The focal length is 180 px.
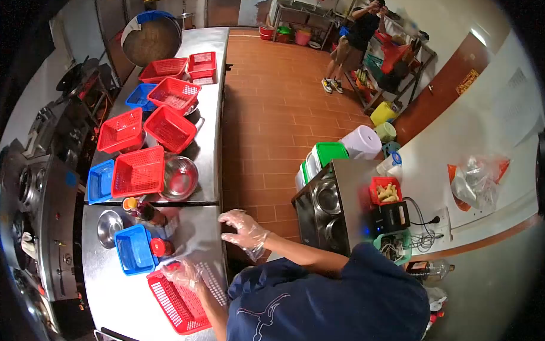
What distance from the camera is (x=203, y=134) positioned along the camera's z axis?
2.830ft

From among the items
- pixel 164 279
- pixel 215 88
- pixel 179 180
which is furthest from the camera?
pixel 215 88

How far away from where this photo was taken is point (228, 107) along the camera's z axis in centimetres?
202.8

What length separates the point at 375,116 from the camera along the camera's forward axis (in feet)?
7.755

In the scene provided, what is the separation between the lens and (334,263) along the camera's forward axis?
407 mm

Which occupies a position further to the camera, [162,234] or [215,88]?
[215,88]

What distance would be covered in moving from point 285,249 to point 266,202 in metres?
1.144

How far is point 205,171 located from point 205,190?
8.5 centimetres

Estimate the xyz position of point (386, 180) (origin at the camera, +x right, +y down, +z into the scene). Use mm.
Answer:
(644, 52, 883)

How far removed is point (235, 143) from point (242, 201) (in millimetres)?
605

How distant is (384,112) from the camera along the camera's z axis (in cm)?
228.7

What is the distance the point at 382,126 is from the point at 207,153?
2.489 meters

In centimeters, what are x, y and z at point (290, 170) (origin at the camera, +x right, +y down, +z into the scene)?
(18.6, -0.5, 185.3)

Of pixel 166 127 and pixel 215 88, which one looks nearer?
pixel 166 127

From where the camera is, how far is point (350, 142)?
1.294 metres

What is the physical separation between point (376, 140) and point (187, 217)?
55.09 inches

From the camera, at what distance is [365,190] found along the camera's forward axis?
3.064ft

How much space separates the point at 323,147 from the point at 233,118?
1146 millimetres

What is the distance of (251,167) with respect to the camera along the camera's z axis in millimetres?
1732

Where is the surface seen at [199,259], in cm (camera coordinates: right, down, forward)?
(-28.3, 34.2, 60.6)

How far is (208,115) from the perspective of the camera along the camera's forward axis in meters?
0.912

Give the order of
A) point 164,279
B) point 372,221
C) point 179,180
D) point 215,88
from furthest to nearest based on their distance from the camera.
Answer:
1. point 215,88
2. point 372,221
3. point 179,180
4. point 164,279
